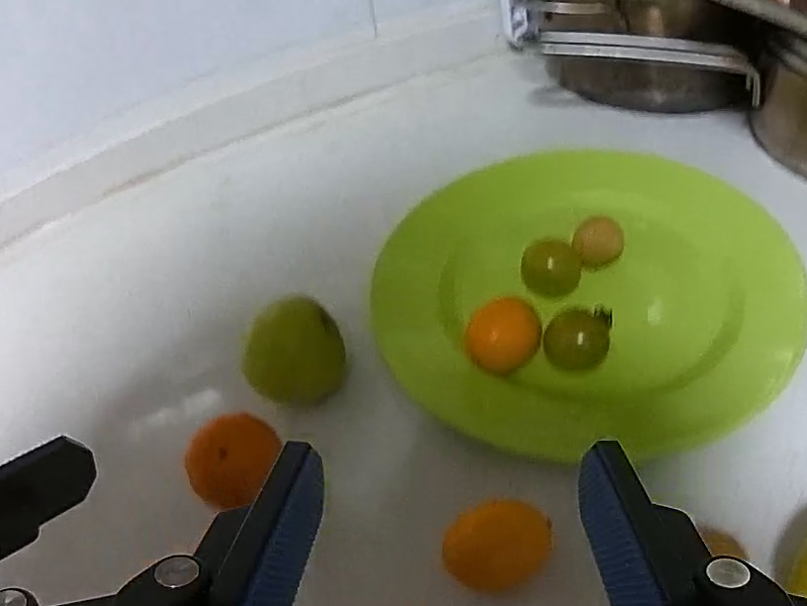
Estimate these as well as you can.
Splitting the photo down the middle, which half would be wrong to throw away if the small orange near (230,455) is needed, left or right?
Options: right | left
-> left
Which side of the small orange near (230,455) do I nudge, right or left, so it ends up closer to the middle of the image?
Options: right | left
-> left
